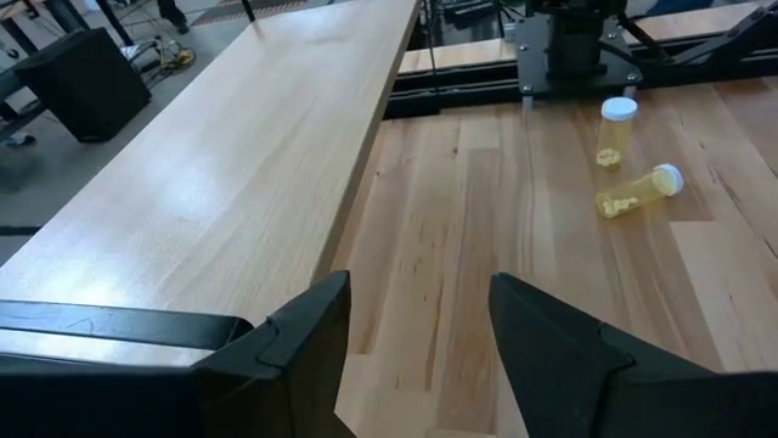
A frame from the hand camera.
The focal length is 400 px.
how far ahead of the gripper tips is the yellow bottle near (660,184) along its axis
1) 38.6 cm
2) 21.2 cm
Answer:
2
Is the white cap near (620,107) less than 10 cm from the gripper's fingertips?
1) No
2) Yes
Answer:
1
lateral delta fingertips to the yellow bottle near (660,184)
1) right: 20.7 cm
2) left: 20.7 cm
Answer:
1
